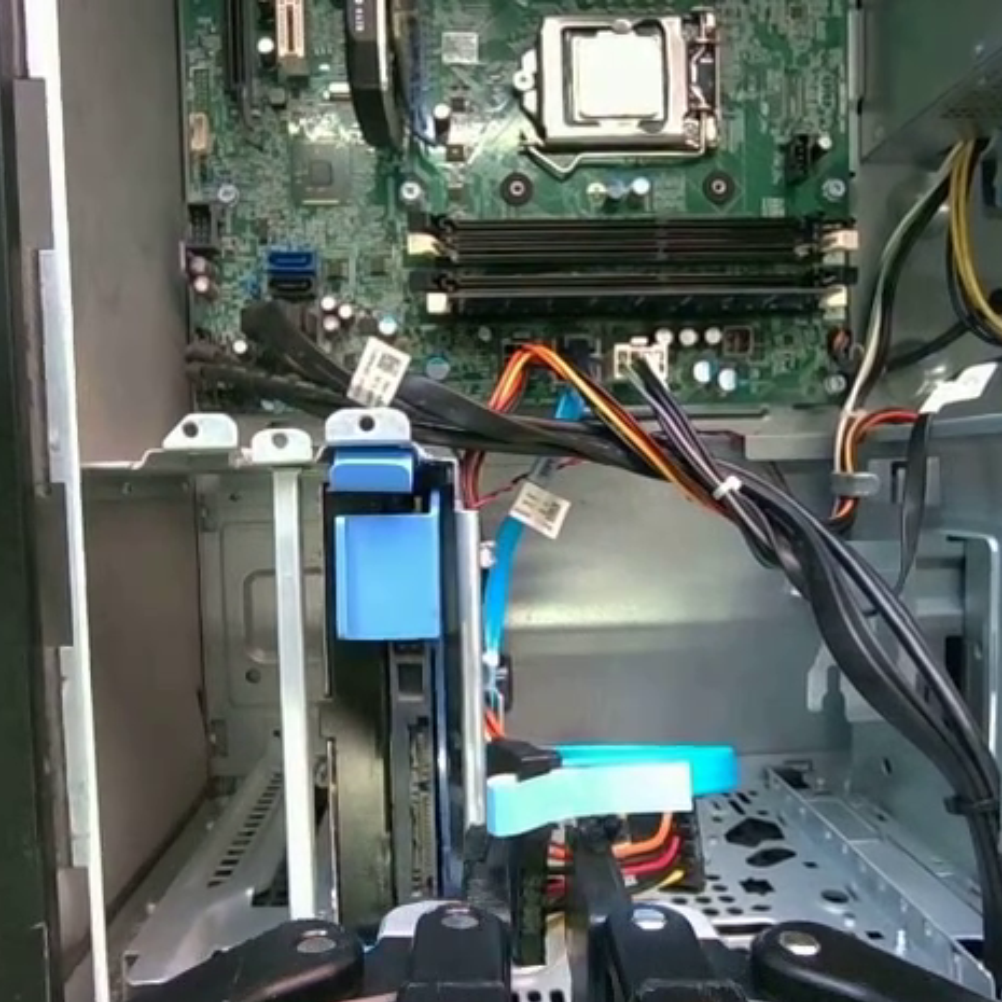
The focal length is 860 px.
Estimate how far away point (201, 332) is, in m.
0.30
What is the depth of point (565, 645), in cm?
34.0
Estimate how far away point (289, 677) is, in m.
0.18
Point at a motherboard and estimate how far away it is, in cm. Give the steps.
Pixel: (608, 182)
Opposite edges: (188, 204), (850, 204)
Size in the image = 850 - 188 = 662 px
Real size ≈ 24.3 cm
Depth = focal length · real size / size in the image = 860 · 24.3 / 662 = 31.6 cm
